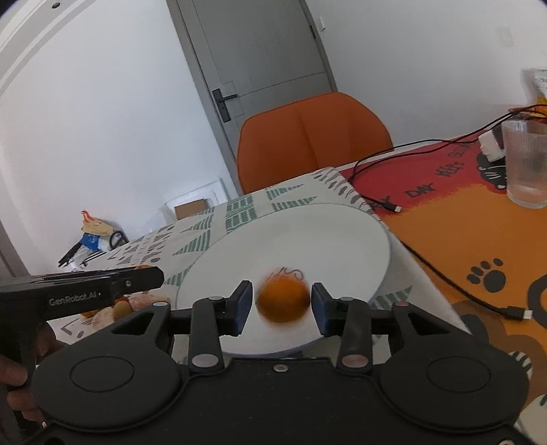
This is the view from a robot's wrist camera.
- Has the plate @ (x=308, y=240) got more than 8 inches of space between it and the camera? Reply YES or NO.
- YES.
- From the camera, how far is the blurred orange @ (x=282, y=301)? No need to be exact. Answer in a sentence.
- The camera sees the blurred orange @ (x=282, y=301) at a depth of 5 inches.
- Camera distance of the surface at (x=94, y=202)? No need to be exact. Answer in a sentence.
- The z-distance from the camera to the surface at (x=94, y=202) is 64 inches.
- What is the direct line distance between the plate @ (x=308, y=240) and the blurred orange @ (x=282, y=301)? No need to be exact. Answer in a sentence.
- The plate @ (x=308, y=240) and the blurred orange @ (x=282, y=301) are 7 inches apart.
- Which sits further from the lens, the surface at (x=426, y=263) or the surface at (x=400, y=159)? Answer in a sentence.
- Of the surface at (x=400, y=159) and the surface at (x=426, y=263), the one sitting further away is the surface at (x=400, y=159).
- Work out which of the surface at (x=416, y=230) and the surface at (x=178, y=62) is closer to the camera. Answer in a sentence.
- Of the surface at (x=416, y=230) and the surface at (x=178, y=62), the one in front from the camera's view is the surface at (x=416, y=230).
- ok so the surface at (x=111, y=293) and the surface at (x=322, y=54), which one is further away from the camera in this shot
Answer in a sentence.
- Comparing the surface at (x=322, y=54) and the surface at (x=111, y=293), the more distant object is the surface at (x=322, y=54).
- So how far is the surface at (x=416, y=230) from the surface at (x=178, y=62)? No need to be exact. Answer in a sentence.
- The distance of the surface at (x=416, y=230) from the surface at (x=178, y=62) is about 69 inches.
